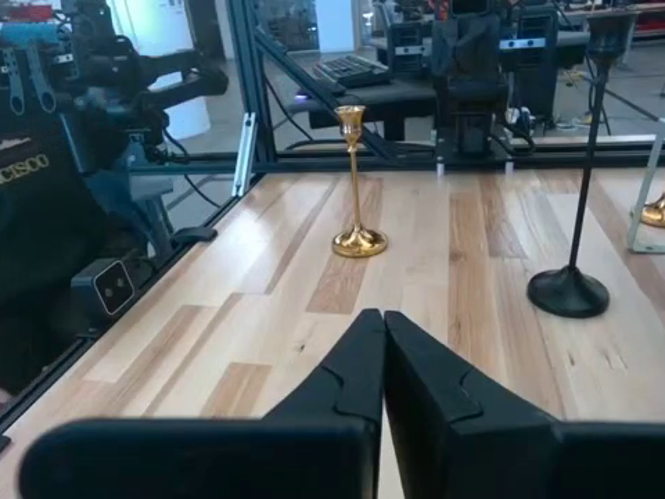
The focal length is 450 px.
Euclidean distance to the gold stem at pixel (353,147) from fingertips - 15.5 in.
fingertip-to-gold candle stick holder at pixel (362,241) distance - 16.5 in.
